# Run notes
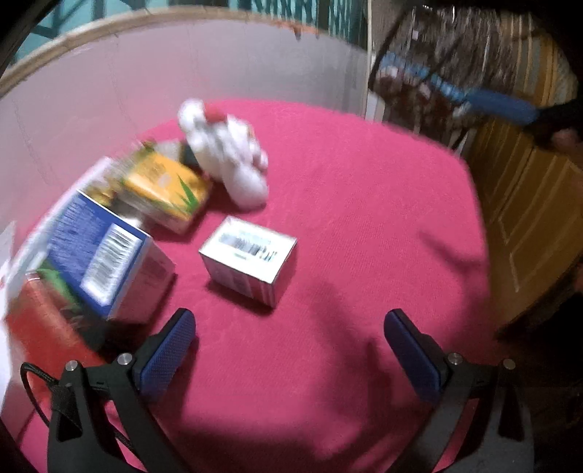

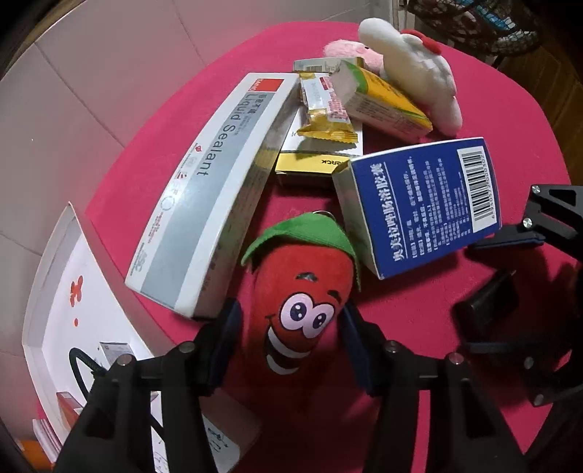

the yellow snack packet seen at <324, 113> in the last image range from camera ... 0.121 m.
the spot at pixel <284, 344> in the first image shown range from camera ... 0.146 m.
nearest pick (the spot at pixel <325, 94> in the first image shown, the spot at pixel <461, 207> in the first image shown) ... The spot at pixel <461, 207> in the first image shown.
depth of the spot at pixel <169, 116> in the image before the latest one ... 0.398 m.
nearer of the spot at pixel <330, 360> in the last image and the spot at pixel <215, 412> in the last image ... The spot at pixel <215, 412> in the last image.
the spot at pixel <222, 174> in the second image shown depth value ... 0.099 m.
